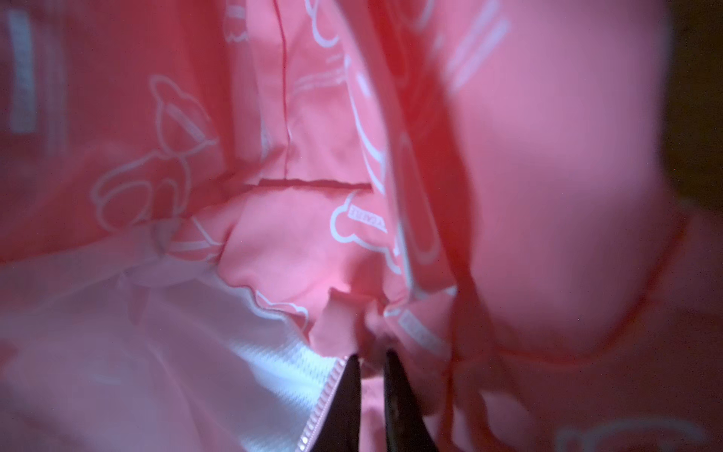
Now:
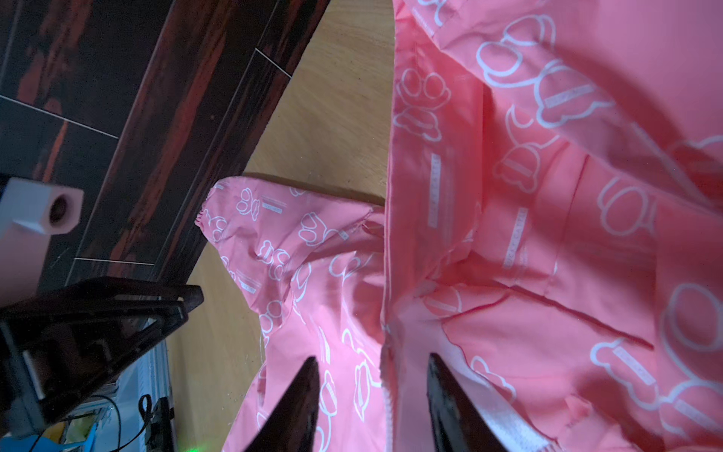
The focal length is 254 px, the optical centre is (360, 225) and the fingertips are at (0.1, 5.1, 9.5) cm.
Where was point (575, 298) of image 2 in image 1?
[310, 163]
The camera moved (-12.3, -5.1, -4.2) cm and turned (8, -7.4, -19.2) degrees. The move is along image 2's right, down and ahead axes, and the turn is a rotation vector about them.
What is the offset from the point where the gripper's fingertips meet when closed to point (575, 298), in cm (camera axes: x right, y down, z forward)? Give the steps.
In image 1: (310, 163)
Lens distortion: small
With the camera's turn undone = (310, 163) rotated by (-8, 7.4, 19.2) degrees = (360, 192)
Disparity in x = 360 − 575 = -215 px
Pixels from centre = 360 − 360 = 0 px
Depth = (focal length × move right − pixels from centre × move ahead) ÷ disparity = (254 × (-12.3) − 0 × (-4.2)) ÷ (-215) = (-3124.2 − 0) ÷ (-215) = -3124.2 ÷ (-215) = 14.5 cm
Right of the camera ≈ 12.3 cm
Down from the camera ≈ 3.9 cm
Offset = (right, down, depth) − fingertips = (12.3, 3.9, 14.5) − (0.1, 5.1, 9.5) = (12.2, -1.2, 5.0) cm
Between the fingers? no
